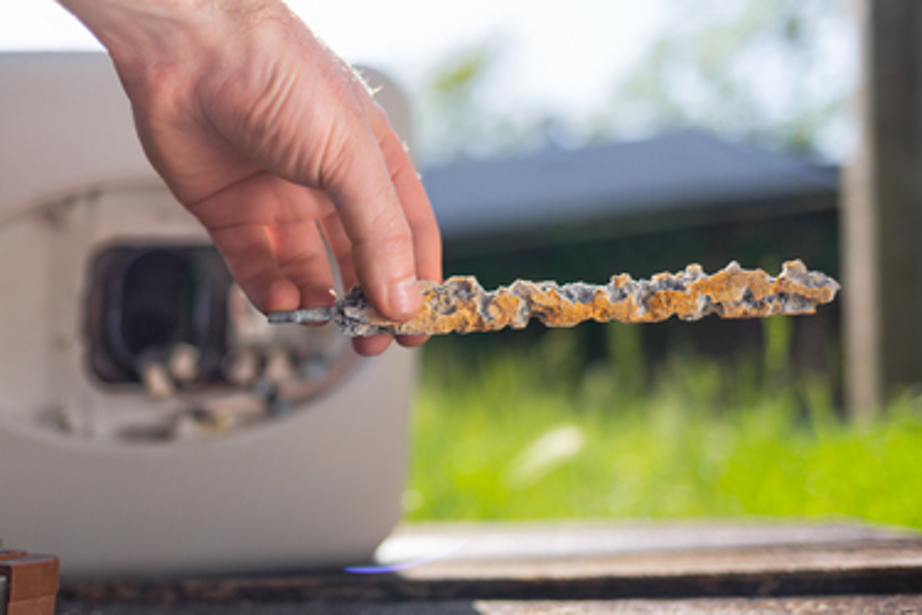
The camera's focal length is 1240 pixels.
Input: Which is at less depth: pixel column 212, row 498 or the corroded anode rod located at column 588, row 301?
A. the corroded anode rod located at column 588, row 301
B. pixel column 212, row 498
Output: A
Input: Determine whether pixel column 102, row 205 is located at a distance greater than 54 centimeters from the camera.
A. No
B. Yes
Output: B
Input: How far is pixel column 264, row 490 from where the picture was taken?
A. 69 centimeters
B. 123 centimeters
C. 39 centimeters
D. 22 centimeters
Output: A
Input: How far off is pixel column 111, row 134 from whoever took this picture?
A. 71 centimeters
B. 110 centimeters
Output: A
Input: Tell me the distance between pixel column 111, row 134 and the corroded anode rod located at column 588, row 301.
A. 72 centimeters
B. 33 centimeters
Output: B
